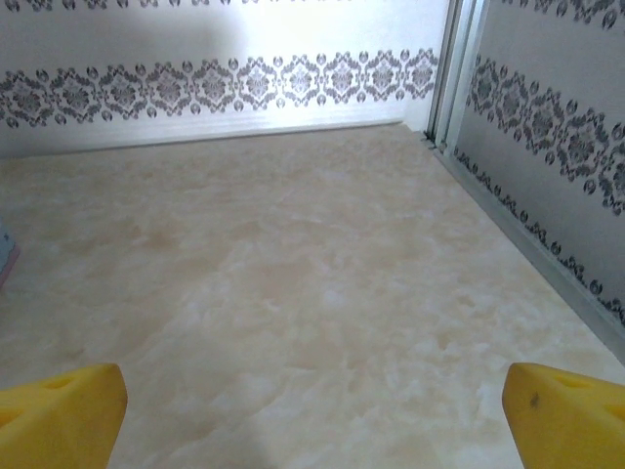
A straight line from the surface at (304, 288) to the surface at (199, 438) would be 137 mm long.
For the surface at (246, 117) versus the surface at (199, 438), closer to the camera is the surface at (199, 438).
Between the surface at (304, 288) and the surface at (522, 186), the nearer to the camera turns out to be the surface at (304, 288).
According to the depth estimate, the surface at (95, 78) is 488 mm from the camera.
